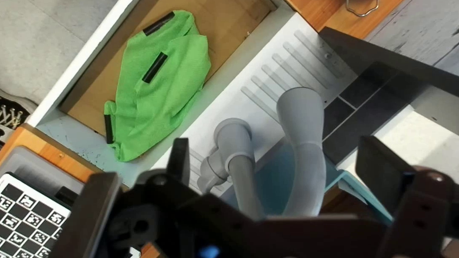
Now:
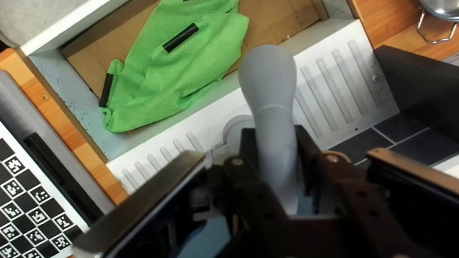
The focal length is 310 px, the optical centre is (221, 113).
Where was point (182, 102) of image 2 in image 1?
[174, 121]
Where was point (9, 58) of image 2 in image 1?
[21, 134]
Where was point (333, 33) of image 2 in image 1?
[279, 30]
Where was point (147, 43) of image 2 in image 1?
[128, 79]
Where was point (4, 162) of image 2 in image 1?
[47, 218]
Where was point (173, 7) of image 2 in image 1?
[140, 43]
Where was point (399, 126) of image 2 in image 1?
[359, 90]
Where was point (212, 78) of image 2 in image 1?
[193, 92]
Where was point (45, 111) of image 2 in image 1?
[64, 166]
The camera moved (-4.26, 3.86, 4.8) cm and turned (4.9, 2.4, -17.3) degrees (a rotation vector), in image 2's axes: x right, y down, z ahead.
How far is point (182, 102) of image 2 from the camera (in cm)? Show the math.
Match in image 1: (174, 121)
Lens distortion: small
Without the rotation = (174, 121) rotated by (-4.9, -2.4, 17.3) degrees = (156, 131)
Parallax in y = 131 − 102 = 29 px
Pixels from centre = 131 − 113 = 18 px
Depth = (focal length × move down − pixels from centre × move ahead) ÷ parallax = (310 × 3.86 − 18 × 4.8) ÷ 29 = (1196.6 − 86.4) ÷ 29 = 1110.2 ÷ 29 = 38.3 cm
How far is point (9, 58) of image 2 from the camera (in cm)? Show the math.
Match in image 1: (21, 134)
Lens distortion: small
Without the rotation = (21, 134) rotated by (-4.9, -2.4, 17.3) degrees = (1, 97)
Parallax in y = 97 − 58 = 39 px
Pixels from centre = 97 − 113 = -16 px
Depth = (focal length × move down − pixels from centre × move ahead) ÷ parallax = (310 × 3.86 − (-16) × 4.8) ÷ 39 = (1196.6 − (-76.8)) ÷ 39 = 1273.4 ÷ 39 = 32.7 cm
